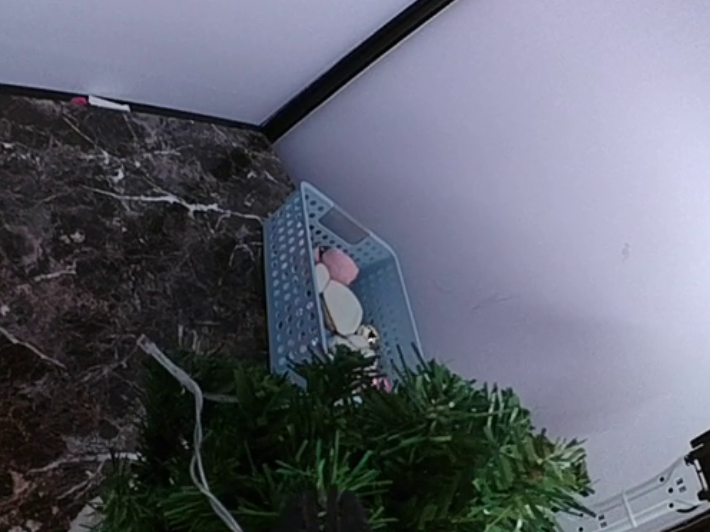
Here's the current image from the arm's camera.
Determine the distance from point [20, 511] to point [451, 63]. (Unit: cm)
80.3

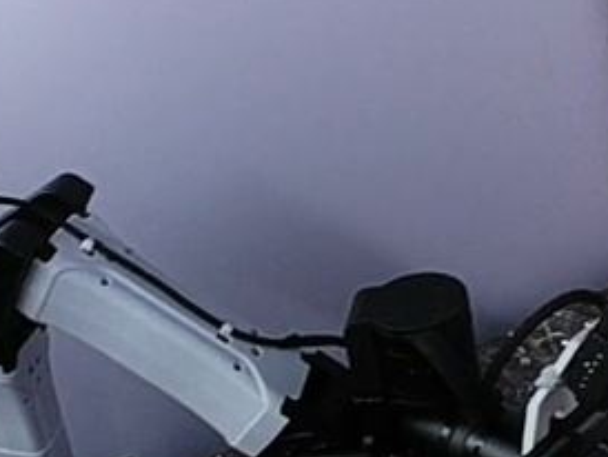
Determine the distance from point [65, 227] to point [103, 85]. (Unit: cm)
30.2

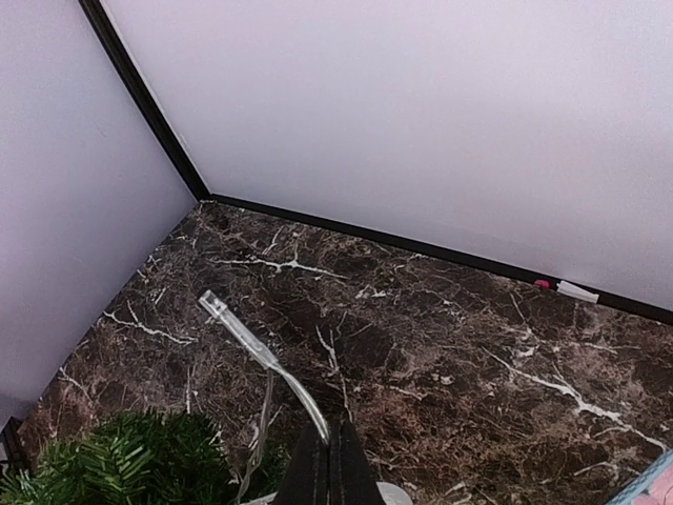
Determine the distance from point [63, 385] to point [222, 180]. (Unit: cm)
56.6

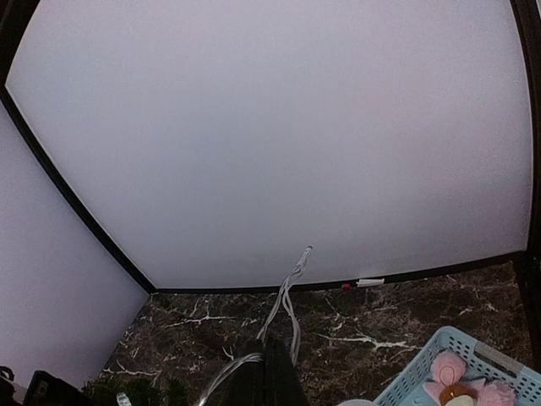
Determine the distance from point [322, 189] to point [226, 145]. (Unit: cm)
19.7

